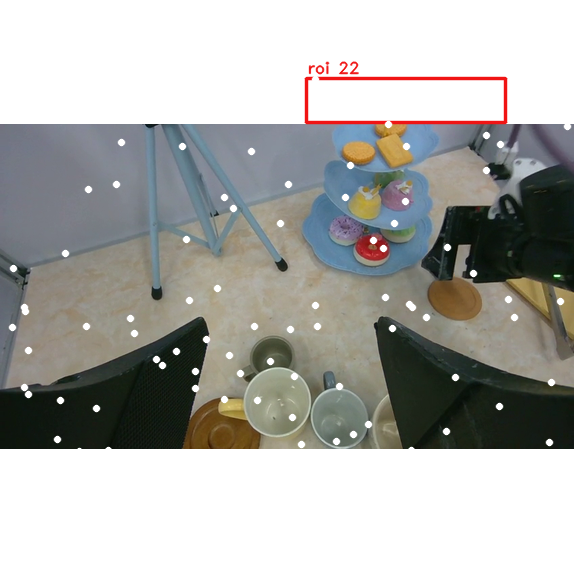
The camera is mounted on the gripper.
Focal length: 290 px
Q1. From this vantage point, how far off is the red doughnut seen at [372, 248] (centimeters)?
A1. 56.6cm.

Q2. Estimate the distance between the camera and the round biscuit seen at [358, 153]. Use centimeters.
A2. 42.8cm.

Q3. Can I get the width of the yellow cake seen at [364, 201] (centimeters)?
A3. 5.4cm.

